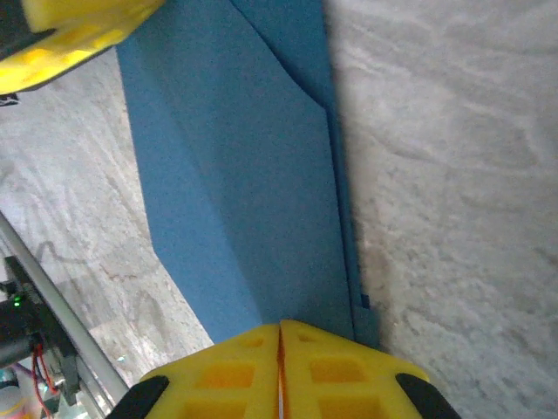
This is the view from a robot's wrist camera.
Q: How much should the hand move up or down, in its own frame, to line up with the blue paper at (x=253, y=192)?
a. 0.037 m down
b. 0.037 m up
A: b
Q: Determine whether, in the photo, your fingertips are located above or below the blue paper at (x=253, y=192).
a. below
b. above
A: a
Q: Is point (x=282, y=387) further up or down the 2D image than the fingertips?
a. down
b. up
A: a
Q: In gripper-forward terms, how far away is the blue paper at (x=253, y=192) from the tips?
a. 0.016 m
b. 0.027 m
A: a
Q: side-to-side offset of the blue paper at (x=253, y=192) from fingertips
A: 0.008 m to the left.
